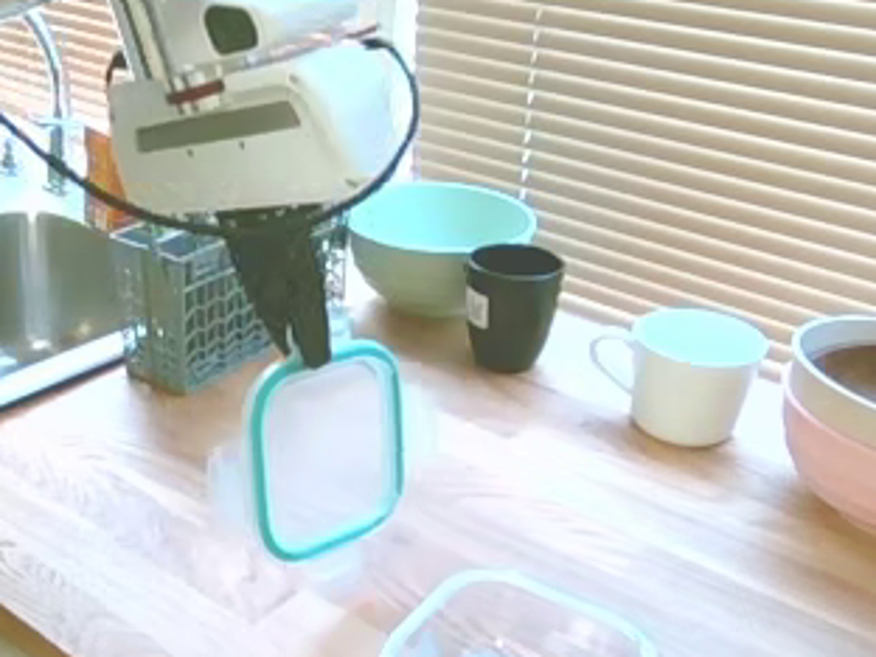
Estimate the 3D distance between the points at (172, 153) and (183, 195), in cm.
2.5
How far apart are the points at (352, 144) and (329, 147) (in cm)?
1.2
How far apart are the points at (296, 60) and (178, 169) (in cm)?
13.4
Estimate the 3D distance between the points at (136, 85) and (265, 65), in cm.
12.3
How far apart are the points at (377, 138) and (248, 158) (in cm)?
7.8
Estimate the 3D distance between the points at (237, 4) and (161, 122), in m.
0.12
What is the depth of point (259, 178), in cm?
58.4
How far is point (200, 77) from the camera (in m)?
0.57
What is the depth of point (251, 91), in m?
0.56
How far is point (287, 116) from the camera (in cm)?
55.1
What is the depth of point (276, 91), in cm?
54.5
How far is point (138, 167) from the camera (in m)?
0.66
